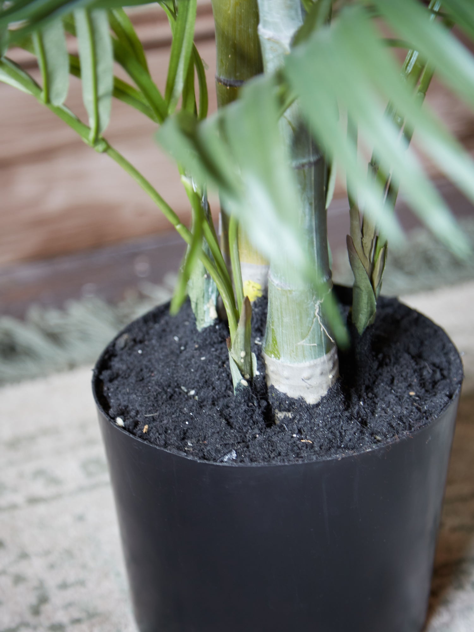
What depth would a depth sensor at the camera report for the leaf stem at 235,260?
45.0 cm.

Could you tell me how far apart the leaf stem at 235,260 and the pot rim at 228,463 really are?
Estimated: 9.2 cm.

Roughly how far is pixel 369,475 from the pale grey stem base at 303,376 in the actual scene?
Around 5.5 cm.

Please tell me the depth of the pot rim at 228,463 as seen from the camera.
Somewhere near 43.5 cm.

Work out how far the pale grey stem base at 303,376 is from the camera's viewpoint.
Around 46.3 cm.

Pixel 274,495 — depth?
About 44.0 cm from the camera.

